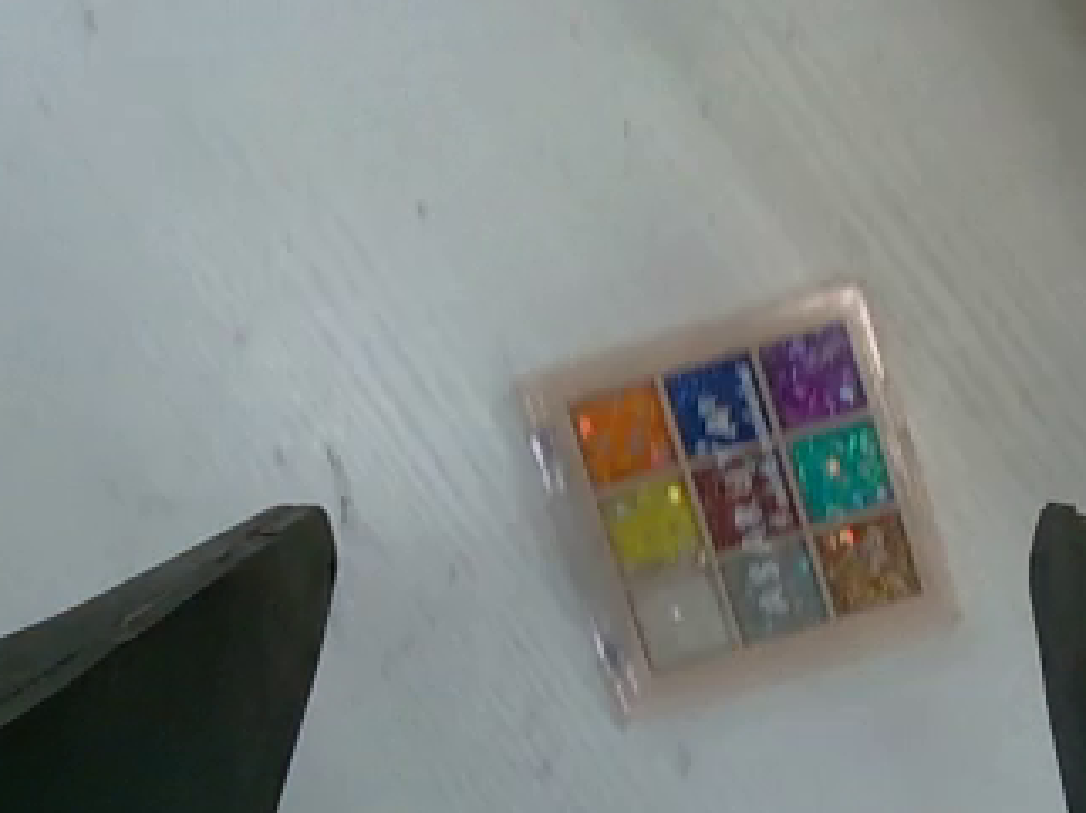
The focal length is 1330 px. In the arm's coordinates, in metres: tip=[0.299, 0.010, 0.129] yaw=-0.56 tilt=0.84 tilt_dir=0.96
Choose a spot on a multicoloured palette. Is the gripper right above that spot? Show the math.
Multicoloured palette: at (740, 500)
Going straight down, the gripper lands at: (669, 448)
Error right in the picture: about 0.014 m
Error up in the picture: about -0.010 m
Picture right, in the arm's axes = (cos(yaw), sin(yaw)) = (cos(-0.56), sin(-0.56)) = (0.847, -0.531)
Picture up, in the arm's axes = (-sin(yaw), cos(yaw)) = (0.531, 0.847)
Move = error right * picture right + error up * picture up = 0.014 * (0.847, -0.531) + (-0.010) * (0.531, 0.847) = (0.007, -0.016) m
New position = tip + move = (0.299, 0.010) + (0.007, -0.016) = (0.306, -0.006) m
Length of the move = sqrt(0.007^2 + (-0.016)^2) = 0.017 m
Lined up (within 0.02 m)? 0.017 < 0.02, so yes
